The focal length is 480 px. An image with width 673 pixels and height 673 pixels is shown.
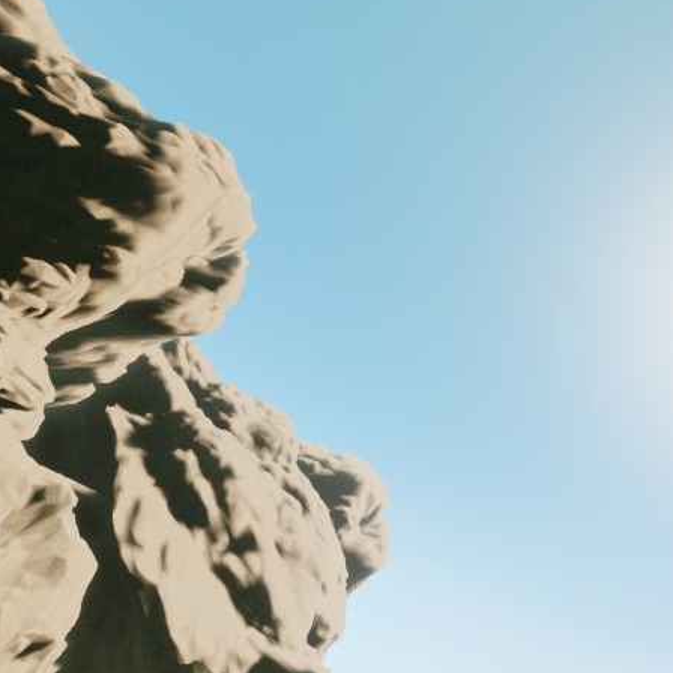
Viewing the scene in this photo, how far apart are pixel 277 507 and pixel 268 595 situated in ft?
32.3

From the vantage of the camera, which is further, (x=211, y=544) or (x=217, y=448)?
(x=217, y=448)

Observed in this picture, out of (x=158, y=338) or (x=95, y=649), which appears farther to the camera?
(x=158, y=338)

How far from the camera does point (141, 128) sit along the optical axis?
2344 centimetres

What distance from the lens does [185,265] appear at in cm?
3090

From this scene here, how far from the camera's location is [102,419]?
124ft

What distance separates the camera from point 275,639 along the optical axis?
93.6ft

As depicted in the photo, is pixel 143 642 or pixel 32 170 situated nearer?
pixel 32 170

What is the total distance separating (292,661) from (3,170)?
2868 centimetres

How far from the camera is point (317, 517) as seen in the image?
4253 centimetres

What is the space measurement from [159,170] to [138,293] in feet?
23.4

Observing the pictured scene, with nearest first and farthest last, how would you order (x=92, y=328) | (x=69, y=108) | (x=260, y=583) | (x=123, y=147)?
1. (x=69, y=108)
2. (x=123, y=147)
3. (x=92, y=328)
4. (x=260, y=583)

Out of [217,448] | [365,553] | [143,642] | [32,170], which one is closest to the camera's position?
[32,170]

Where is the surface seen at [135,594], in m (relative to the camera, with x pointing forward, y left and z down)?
(25.05, 10.80, 13.97)

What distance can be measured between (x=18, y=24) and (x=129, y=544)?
2771cm

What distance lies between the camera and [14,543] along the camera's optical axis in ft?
55.3

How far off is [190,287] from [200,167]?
24.6 ft

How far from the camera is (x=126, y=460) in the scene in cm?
3386

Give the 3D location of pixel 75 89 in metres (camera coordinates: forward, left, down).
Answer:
(20.75, 10.90, -10.25)

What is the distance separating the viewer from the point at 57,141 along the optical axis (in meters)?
19.1

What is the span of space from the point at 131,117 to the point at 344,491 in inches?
2078

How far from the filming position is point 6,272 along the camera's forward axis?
1804 centimetres

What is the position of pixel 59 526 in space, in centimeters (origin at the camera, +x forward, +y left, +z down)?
(1841, 1088, 753)
